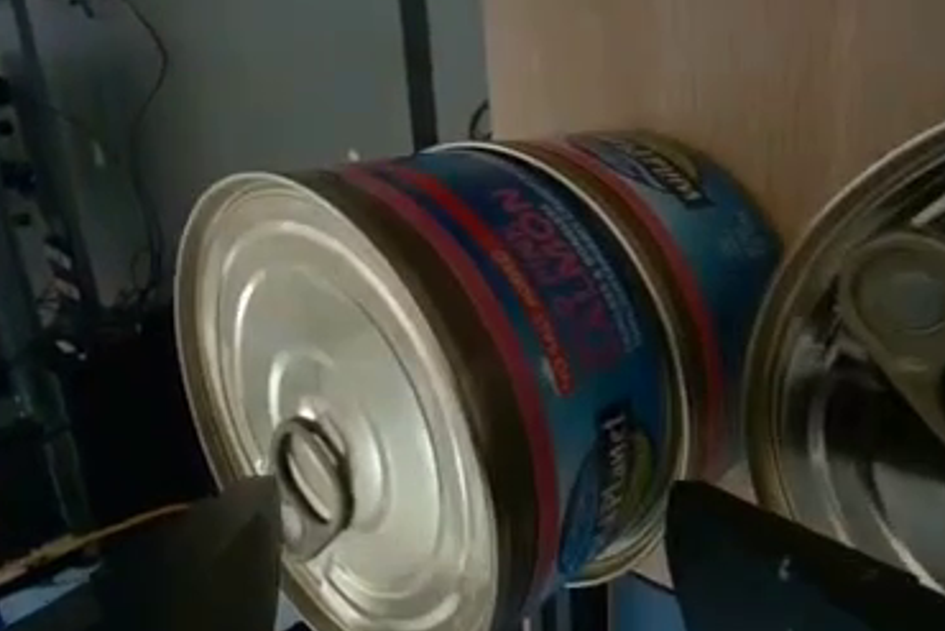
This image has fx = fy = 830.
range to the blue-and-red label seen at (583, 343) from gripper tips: 0.026 meters
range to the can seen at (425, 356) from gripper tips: 0.026 meters
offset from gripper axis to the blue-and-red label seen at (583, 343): right by 0.011 meters; up by 0.022 meters
